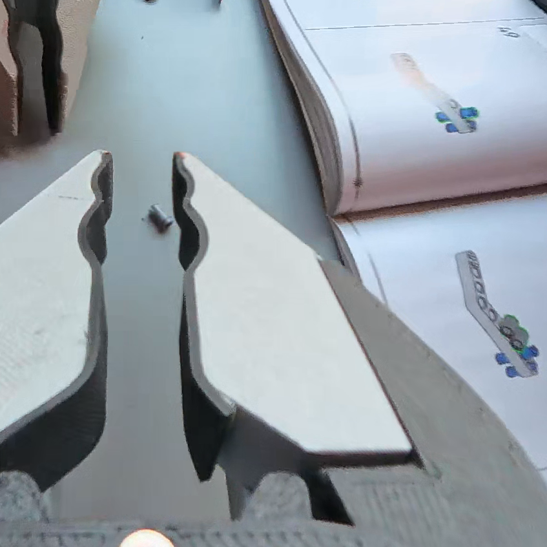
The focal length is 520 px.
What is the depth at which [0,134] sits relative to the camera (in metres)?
0.188

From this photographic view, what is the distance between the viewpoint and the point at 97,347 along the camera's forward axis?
7.5 centimetres

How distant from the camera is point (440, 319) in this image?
206mm

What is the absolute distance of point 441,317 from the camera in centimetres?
20.6

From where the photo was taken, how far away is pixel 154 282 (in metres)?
0.190

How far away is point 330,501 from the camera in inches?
2.66

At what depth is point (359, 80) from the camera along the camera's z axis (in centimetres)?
20.7

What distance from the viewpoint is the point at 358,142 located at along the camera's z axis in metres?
0.196
